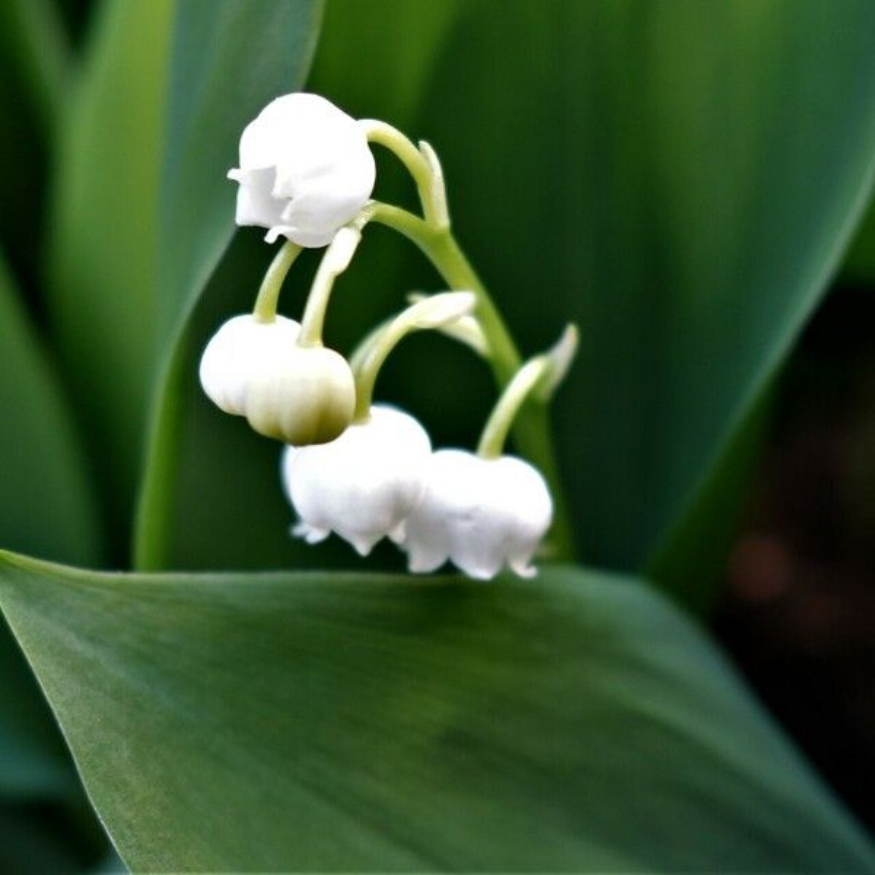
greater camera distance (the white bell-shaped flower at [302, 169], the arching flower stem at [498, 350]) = the arching flower stem
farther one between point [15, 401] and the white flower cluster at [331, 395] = point [15, 401]
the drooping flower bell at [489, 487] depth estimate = 110 mm
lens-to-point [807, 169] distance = 127 mm
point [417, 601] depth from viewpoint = 112 mm
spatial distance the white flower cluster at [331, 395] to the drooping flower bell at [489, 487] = 15 mm
